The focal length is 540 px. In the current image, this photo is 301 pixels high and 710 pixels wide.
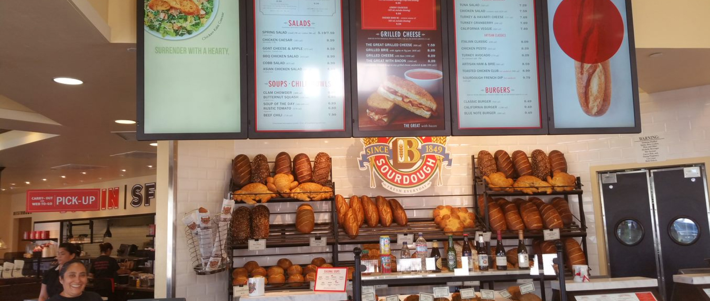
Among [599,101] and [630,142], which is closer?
[599,101]

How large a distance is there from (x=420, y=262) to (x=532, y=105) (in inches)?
46.7

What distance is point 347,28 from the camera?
10.6ft

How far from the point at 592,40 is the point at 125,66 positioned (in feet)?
10.6

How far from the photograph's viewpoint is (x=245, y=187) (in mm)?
4988

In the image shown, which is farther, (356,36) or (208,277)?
(208,277)

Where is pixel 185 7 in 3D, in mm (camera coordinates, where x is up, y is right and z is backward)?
(838, -990, -3150)

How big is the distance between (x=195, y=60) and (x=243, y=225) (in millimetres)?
2126

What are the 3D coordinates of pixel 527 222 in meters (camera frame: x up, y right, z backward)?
(-0.70, 1.67, -5.21)

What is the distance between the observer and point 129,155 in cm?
955

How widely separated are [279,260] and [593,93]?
3.20m

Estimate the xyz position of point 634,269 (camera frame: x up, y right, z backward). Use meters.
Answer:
(-1.18, 2.77, -5.32)

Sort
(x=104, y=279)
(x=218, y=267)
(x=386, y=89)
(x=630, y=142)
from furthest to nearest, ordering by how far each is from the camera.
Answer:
(x=104, y=279) → (x=630, y=142) → (x=218, y=267) → (x=386, y=89)

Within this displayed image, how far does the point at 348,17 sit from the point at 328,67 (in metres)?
0.33

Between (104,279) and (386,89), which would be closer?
(386,89)

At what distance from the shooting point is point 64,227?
645 inches

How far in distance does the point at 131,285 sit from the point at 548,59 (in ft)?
23.8

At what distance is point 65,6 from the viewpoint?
9.24 feet

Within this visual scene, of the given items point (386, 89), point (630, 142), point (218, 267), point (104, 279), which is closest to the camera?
point (386, 89)

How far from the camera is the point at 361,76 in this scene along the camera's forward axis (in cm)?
318

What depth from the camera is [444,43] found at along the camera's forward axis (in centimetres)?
327

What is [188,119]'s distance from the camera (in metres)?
3.02

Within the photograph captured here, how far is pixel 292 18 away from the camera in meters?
3.20
